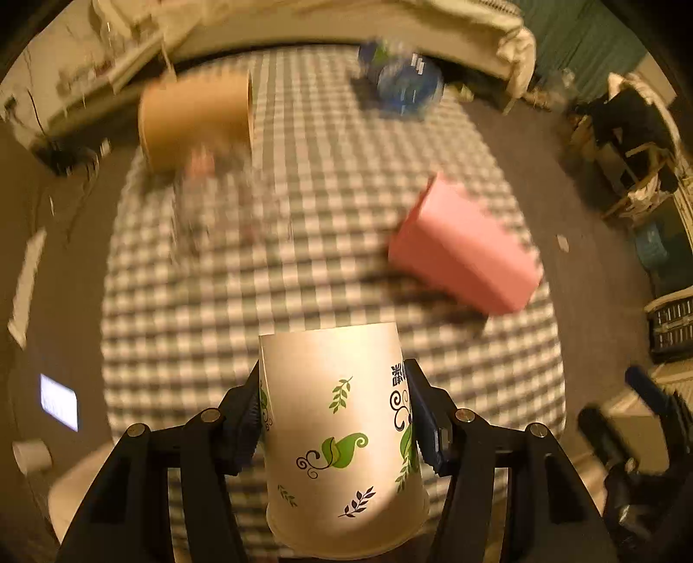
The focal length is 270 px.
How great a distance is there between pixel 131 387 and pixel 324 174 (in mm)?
232

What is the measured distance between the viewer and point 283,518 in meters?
0.07

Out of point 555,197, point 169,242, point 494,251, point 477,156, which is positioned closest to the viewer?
point 494,251

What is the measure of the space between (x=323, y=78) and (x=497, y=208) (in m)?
0.26

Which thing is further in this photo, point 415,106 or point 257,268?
point 415,106

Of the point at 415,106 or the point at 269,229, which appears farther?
the point at 415,106

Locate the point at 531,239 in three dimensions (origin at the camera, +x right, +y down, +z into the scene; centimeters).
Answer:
(19.4, -5.7, 20.9)

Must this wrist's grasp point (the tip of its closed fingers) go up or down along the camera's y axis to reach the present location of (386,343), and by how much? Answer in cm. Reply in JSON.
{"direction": "up", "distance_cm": 1.9}

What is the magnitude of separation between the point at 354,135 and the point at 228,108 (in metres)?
0.12

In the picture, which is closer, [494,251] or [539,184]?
[494,251]

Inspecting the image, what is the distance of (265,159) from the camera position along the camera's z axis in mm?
210

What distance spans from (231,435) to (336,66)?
1.336 feet

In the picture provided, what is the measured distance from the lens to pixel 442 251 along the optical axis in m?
0.14

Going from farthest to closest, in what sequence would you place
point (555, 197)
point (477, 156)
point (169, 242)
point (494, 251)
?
1. point (555, 197)
2. point (477, 156)
3. point (169, 242)
4. point (494, 251)

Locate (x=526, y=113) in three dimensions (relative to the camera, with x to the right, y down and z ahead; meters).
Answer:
(1.316, -1.263, 1.147)

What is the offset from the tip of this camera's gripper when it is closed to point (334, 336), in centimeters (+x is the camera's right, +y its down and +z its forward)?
(0.0, -2.2, -4.7)

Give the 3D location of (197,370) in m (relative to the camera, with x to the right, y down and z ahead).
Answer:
(-0.095, 0.050, 0.160)

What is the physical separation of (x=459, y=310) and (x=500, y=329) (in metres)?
0.04

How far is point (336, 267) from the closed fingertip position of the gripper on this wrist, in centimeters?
7.9

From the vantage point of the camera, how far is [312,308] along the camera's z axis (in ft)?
0.58

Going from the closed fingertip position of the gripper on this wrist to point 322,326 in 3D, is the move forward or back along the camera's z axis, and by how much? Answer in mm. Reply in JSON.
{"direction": "forward", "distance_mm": 45}

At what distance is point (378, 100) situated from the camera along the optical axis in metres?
0.24

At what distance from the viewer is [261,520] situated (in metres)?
0.13

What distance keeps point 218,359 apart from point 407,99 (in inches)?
11.97

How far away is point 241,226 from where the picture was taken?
0.623 feet

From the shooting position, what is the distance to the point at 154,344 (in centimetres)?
16.1

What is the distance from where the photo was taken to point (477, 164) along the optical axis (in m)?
0.23
